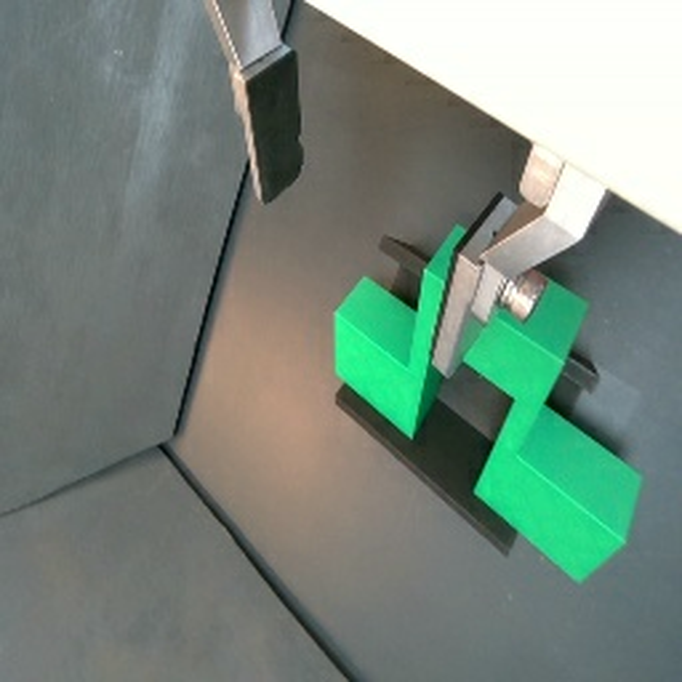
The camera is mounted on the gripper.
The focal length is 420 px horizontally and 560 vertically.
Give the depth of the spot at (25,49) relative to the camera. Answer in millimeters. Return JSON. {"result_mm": 282}
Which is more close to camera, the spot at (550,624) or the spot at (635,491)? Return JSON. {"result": "spot at (635,491)"}
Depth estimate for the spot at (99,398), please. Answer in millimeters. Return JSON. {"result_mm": 365}
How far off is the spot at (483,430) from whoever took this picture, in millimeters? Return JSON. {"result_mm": 253}
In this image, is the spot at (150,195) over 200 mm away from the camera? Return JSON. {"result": true}
